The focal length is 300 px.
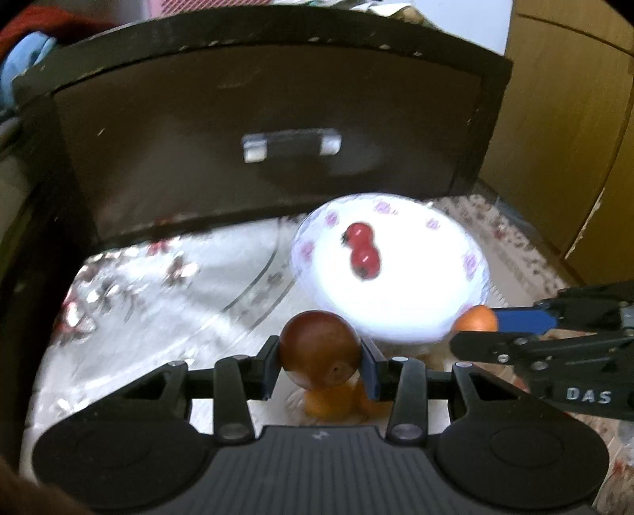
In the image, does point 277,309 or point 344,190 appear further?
point 344,190

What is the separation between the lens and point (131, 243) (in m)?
0.28

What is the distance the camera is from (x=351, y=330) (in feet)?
0.44

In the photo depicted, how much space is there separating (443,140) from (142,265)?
1.200 feet

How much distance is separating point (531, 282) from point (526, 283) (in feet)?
0.03

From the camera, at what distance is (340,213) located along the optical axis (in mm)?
302

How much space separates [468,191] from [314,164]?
0.24m

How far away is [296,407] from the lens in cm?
19.2

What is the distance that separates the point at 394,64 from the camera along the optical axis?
0.23 metres

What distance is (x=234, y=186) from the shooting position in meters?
0.28

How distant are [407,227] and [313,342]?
0.22 metres

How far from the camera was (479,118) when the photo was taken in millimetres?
294

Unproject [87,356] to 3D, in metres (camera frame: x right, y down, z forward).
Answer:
(-0.199, 0.070, 0.189)

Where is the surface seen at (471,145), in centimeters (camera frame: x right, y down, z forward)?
(19.9, -16.9, 32.5)

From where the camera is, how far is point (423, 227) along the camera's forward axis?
11.97 inches

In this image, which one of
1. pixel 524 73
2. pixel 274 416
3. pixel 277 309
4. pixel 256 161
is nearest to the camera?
pixel 274 416

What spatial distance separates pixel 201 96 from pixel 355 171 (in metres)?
0.18

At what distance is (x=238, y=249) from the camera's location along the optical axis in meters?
0.29

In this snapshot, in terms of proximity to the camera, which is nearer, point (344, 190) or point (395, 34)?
point (395, 34)

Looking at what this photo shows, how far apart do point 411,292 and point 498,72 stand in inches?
11.57

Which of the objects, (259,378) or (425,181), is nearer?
(259,378)

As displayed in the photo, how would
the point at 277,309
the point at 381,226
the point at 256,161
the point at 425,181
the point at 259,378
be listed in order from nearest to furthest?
the point at 259,378 < the point at 277,309 < the point at 256,161 < the point at 381,226 < the point at 425,181

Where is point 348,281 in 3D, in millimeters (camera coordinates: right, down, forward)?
(26, 6, 262)
